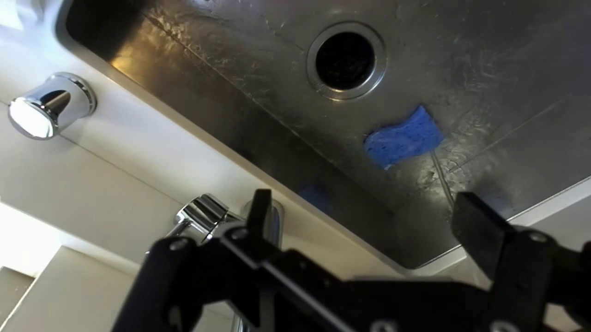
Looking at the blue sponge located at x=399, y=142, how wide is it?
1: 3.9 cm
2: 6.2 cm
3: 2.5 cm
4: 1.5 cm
2
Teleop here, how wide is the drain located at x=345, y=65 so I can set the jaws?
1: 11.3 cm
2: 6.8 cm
1
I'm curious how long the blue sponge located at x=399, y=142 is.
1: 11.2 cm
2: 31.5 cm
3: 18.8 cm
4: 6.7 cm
1
